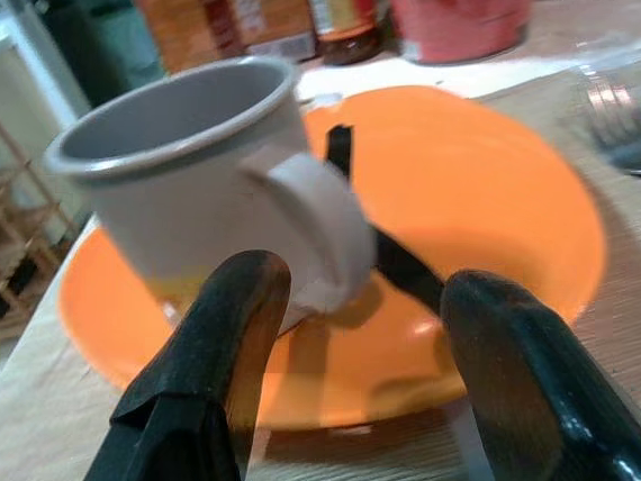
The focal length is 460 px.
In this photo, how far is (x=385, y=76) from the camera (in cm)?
38.6

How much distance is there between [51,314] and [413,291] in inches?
7.13

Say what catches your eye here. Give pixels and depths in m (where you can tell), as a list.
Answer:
- orange plate [494, 214]
- mug [190, 179]: 0.124 m

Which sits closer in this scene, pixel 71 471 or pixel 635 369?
pixel 635 369

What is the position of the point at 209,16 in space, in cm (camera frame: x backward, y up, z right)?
(-44.8, 22.0, -10.9)

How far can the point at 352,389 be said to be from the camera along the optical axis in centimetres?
13.5

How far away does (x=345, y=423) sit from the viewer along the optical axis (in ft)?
0.409

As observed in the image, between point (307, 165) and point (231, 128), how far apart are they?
2.3 centimetres

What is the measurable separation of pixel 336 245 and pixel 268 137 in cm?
3.7

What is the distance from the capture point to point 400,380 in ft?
0.436

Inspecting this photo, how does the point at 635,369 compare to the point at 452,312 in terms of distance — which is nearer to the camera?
the point at 452,312

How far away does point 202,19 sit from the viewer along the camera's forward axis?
0.449m

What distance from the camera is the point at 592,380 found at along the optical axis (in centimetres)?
6.1

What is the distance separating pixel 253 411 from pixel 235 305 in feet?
0.062

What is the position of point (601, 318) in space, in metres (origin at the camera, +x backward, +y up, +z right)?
(-0.146, -0.026, 0.092)

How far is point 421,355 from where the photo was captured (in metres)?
0.140

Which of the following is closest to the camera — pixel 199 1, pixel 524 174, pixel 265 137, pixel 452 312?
pixel 452 312

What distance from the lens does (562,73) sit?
0.971 ft
